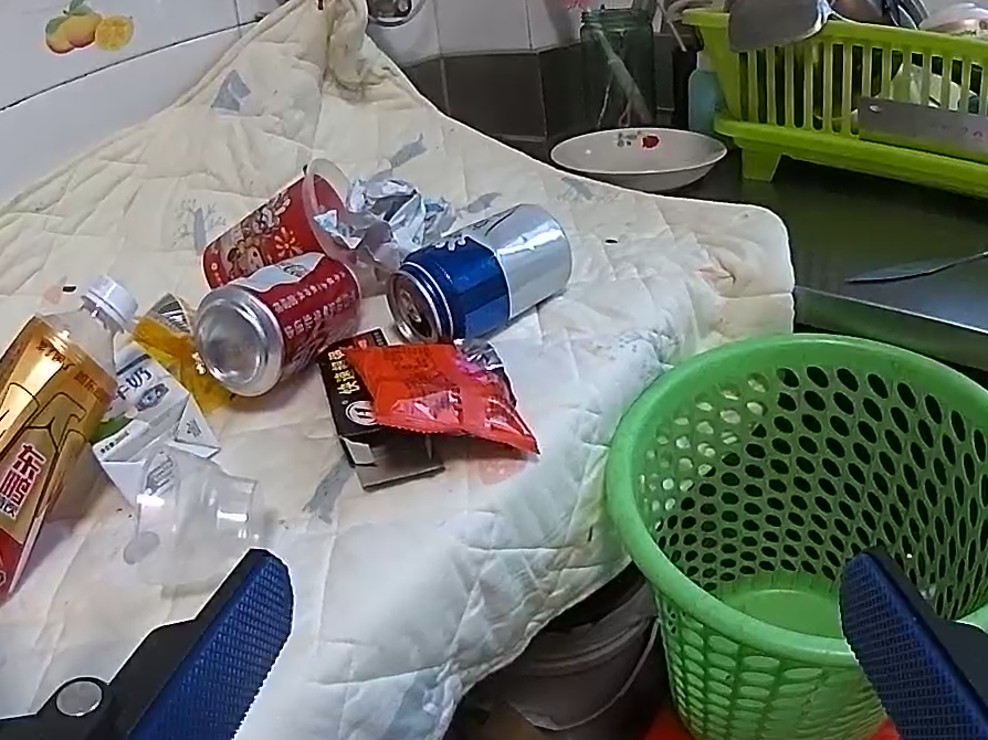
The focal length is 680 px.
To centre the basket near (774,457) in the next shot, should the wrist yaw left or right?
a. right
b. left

a

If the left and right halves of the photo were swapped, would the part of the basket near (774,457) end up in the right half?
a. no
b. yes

a

